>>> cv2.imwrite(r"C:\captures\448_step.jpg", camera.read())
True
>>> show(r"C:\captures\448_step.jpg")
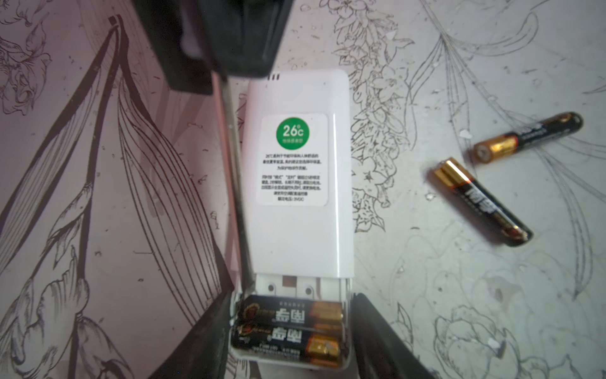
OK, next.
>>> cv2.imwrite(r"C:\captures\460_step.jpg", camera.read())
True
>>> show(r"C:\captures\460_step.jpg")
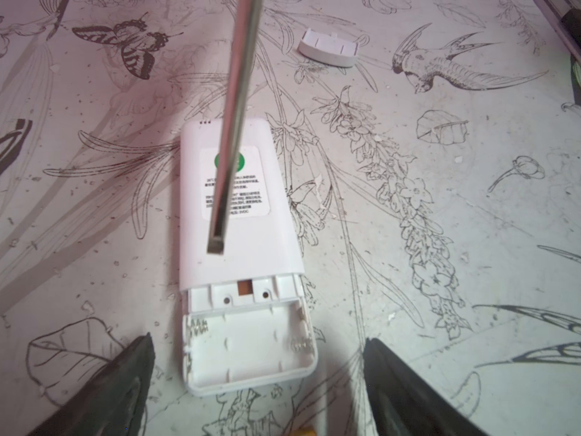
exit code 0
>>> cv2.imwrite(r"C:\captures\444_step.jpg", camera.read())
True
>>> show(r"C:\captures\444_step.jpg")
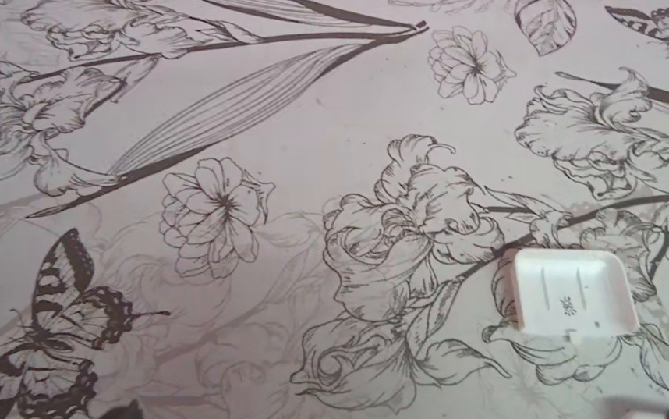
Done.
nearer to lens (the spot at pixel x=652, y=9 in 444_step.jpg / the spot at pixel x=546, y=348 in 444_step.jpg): spot at pixel x=546, y=348 in 444_step.jpg
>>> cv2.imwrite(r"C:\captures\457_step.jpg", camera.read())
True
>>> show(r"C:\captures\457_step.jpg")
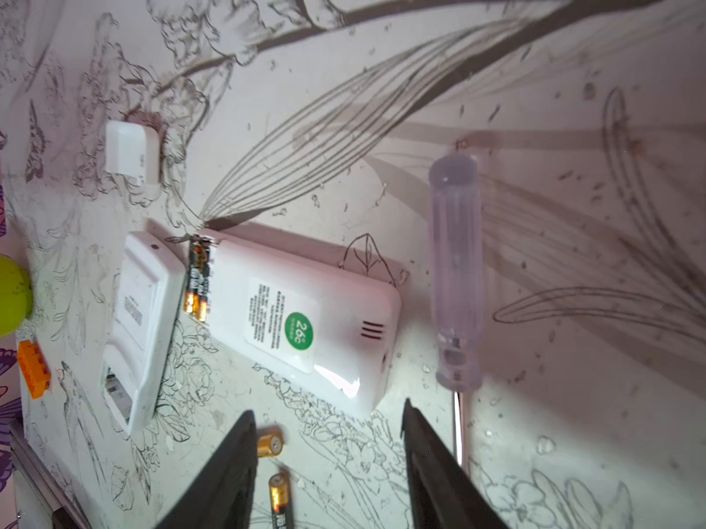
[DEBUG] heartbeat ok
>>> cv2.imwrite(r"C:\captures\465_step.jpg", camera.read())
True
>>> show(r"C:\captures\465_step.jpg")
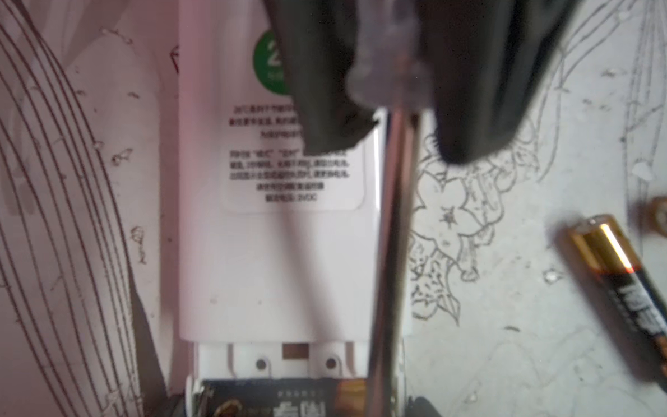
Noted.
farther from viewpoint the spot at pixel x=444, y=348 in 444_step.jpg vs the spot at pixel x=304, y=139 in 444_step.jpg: spot at pixel x=304, y=139 in 444_step.jpg
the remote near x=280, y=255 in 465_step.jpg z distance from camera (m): 0.082
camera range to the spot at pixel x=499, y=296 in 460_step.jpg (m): 0.141
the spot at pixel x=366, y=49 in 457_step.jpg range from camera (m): 0.122
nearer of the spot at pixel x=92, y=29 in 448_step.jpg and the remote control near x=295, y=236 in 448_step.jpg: remote control near x=295, y=236 in 448_step.jpg
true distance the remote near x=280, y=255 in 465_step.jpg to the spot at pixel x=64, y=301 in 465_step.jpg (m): 0.063
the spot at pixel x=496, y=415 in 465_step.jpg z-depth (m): 0.102
